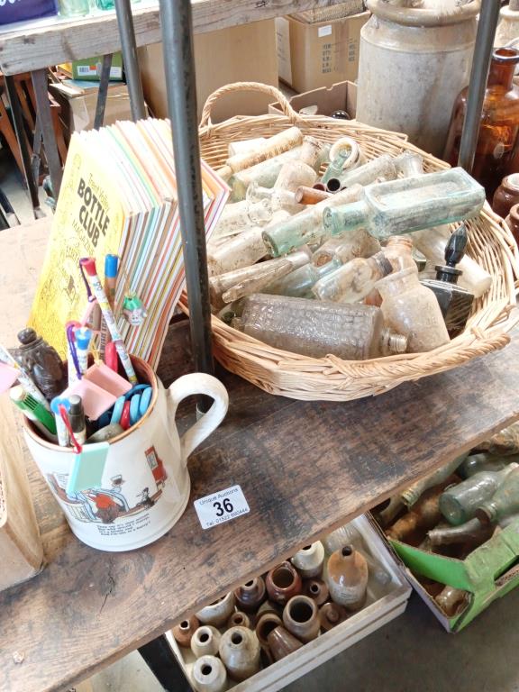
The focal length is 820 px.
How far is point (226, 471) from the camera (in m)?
0.712
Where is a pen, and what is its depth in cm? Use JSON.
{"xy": [109, 317], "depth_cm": 61.5}
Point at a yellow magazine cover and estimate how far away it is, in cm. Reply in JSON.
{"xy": [76, 241], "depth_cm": 72.5}
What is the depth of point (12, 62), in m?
1.215
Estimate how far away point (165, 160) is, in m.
0.695
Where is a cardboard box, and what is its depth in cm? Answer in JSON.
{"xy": [220, 69], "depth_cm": 193.6}
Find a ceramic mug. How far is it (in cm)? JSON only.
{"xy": [135, 468], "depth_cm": 60.5}
